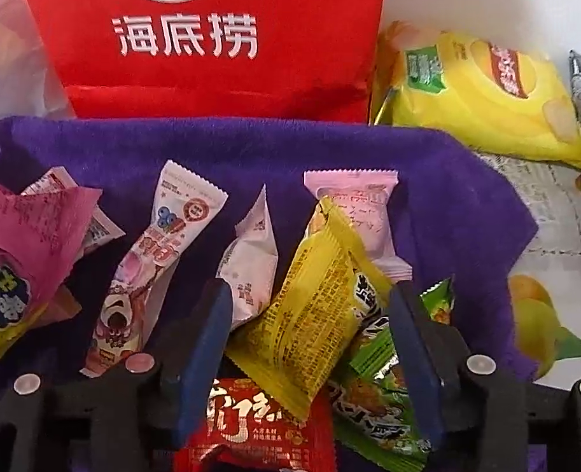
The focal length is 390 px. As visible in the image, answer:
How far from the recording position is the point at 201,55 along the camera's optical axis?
20.8 centimetres

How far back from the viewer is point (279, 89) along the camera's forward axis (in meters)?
0.220

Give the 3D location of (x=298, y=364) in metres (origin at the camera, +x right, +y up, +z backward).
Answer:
(0.003, -0.049, -0.142)

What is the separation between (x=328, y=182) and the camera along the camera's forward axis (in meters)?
0.217

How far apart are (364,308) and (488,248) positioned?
81mm

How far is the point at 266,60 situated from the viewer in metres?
0.205

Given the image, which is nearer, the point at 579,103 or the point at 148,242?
the point at 148,242

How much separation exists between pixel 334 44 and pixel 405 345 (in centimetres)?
16.2

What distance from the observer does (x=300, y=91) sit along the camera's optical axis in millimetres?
218

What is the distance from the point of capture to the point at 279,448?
0.139 meters

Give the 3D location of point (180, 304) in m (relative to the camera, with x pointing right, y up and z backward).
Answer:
(-0.059, -0.037, -0.203)

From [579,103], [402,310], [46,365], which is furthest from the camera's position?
[579,103]

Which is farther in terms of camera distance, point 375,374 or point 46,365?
point 46,365

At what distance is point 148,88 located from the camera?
0.774 feet

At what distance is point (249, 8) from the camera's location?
17.9 centimetres

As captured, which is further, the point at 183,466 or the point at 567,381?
the point at 567,381

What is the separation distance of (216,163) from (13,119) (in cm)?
17.4

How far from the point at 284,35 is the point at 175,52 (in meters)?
0.069

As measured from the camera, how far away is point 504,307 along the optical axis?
159mm

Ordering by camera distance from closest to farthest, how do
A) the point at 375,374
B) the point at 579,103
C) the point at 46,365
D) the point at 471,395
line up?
the point at 471,395 → the point at 375,374 → the point at 46,365 → the point at 579,103

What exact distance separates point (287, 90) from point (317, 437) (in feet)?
0.604

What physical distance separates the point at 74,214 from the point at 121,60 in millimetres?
109

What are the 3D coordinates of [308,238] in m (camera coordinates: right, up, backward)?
(0.008, -0.001, -0.167)
